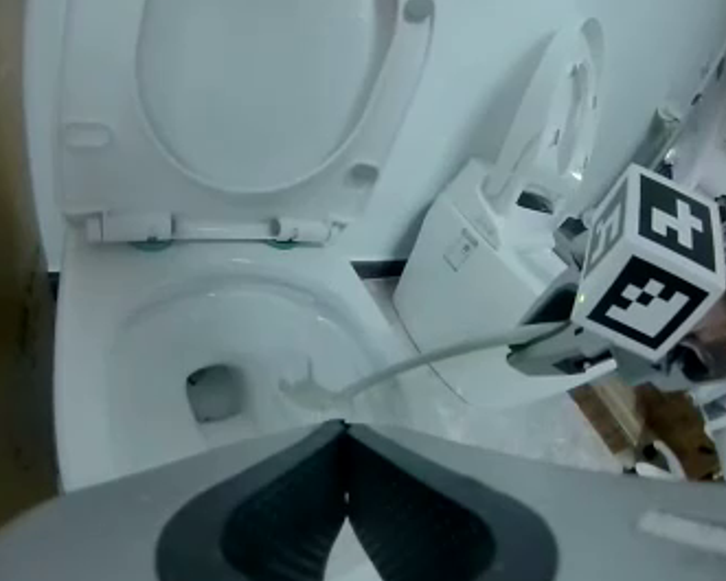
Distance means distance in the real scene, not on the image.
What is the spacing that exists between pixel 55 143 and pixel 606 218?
42.2 centimetres

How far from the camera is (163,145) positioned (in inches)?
10.26

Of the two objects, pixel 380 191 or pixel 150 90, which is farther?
pixel 380 191

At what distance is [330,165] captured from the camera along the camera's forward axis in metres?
0.375

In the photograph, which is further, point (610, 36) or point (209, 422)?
point (610, 36)

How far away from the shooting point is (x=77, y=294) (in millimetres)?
252

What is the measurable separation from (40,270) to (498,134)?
47.32 inches

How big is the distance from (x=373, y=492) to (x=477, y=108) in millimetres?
932

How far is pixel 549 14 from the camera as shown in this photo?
63.9 centimetres

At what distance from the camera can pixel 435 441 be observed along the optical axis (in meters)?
0.096

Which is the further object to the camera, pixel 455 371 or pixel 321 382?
pixel 455 371

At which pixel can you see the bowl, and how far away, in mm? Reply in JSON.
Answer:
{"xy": [134, 362], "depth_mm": 329}

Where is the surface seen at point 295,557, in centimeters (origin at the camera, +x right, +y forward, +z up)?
(-1.7, 7.7, -7.4)

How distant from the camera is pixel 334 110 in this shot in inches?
13.21

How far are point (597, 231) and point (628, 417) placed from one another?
151.8cm

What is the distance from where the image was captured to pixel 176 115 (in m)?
0.254

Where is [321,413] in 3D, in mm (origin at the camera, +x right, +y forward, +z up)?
(-56, 449, -173)

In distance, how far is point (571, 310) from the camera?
0.284 meters
